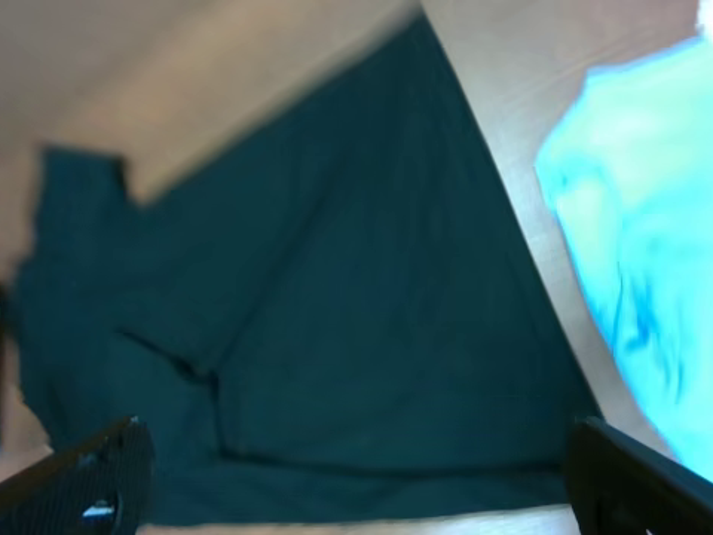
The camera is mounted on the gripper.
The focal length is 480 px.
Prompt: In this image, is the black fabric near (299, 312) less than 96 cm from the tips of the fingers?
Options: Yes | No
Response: Yes

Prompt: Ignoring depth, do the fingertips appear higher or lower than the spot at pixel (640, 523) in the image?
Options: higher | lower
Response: higher

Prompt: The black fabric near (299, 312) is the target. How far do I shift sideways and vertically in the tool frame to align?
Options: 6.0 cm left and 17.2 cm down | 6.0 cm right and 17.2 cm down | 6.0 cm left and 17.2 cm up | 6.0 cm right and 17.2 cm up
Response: 6.0 cm left and 17.2 cm down

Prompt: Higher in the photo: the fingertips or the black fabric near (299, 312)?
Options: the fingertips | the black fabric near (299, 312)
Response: the black fabric near (299, 312)

